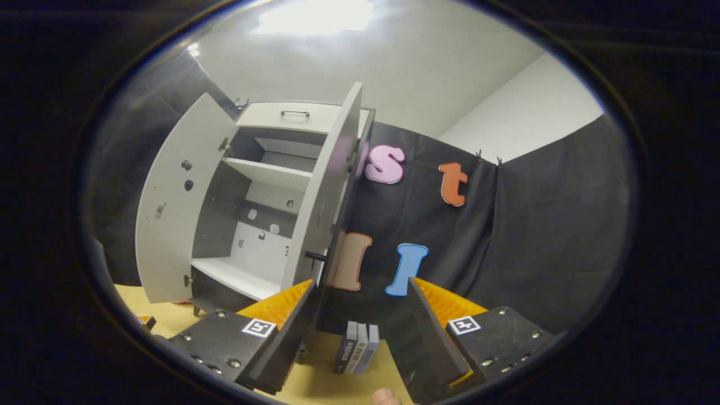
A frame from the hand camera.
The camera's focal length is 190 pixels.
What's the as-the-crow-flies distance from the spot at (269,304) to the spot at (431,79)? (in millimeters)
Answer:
1937 millimeters
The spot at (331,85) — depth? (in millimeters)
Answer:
1500 millimeters
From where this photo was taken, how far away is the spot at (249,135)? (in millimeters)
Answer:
597 millimeters
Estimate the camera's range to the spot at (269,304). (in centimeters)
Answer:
9.6 centimeters
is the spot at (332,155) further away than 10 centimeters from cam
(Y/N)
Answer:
Y
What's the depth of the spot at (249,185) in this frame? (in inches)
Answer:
29.9 inches
